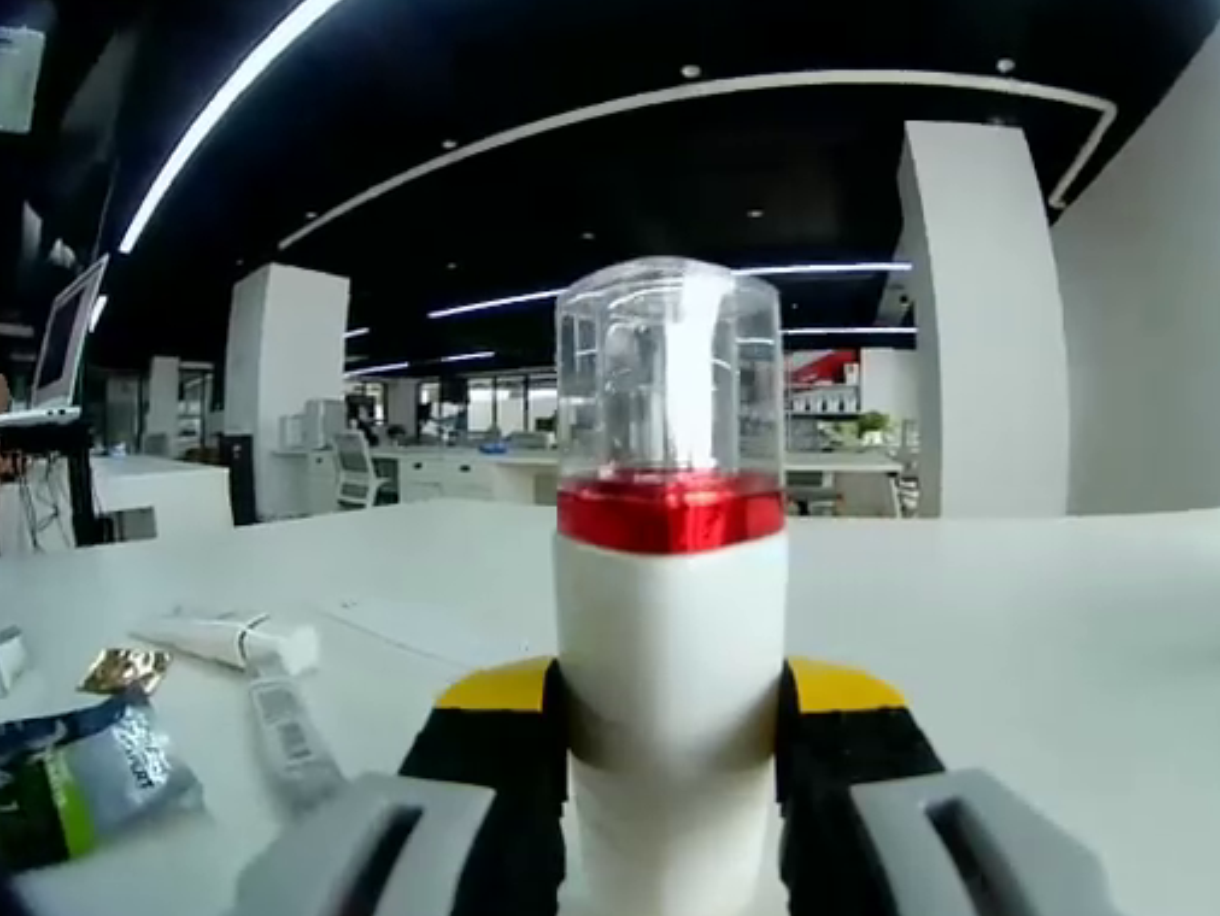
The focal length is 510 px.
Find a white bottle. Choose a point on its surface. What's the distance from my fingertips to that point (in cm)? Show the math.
Where the fingertips would meet: pixel (711, 652), depth: about 12.8 cm
White bottle: pixel (669, 543), depth: about 8.7 cm
Forward = object depth - fingertip depth = 8.7 - 12.8 = -4.1 cm
Right of the fingertips: about -1.1 cm
Down from the fingertips: about -3.8 cm
Total distance = sqrt(forward^2 + right^2 + down^2) = sqrt((-4.1)^2 + (-1.1)^2 + (-3.8)^2) = 5.7 cm
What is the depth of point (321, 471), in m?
3.16
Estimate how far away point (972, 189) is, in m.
1.95
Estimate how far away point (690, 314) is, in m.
0.09
